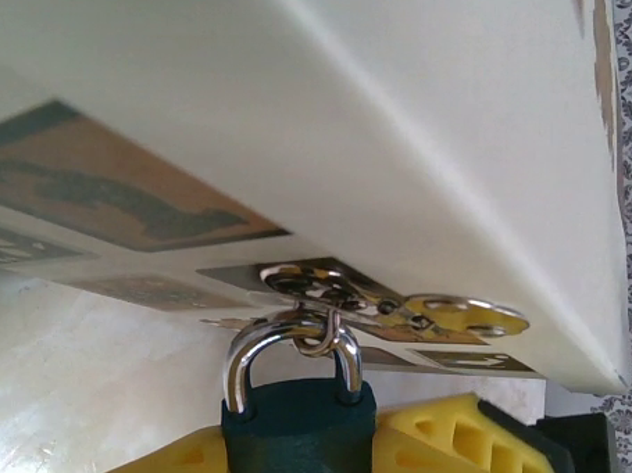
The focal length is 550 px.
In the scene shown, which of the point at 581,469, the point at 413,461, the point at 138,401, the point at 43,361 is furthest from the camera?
the point at 581,469

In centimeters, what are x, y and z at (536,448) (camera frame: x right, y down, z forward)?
(6.4, 6.2, 15.8)

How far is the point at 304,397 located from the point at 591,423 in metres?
0.14

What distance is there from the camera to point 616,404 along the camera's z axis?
0.61 m

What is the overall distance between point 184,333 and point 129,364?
0.065 feet

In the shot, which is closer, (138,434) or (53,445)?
(53,445)

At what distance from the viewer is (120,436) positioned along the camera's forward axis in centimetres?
14.1

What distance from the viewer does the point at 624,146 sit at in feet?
1.88

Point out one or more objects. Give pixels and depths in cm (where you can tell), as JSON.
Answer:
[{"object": "cream box", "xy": [417, 90]}, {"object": "latch", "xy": [327, 291]}, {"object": "padlock", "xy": [299, 448], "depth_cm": 8.0}]

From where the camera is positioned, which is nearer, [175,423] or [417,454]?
[417,454]

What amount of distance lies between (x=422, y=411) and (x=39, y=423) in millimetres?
95

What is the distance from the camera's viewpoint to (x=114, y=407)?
139 millimetres

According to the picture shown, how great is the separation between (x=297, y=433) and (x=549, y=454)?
0.11 metres

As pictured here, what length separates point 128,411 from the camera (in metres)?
0.14

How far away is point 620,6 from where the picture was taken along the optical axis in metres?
0.56

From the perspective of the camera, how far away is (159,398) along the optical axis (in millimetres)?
152

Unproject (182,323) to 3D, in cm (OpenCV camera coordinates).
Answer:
(-3.9, 2.6, 15.8)

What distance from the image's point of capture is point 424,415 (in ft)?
0.47
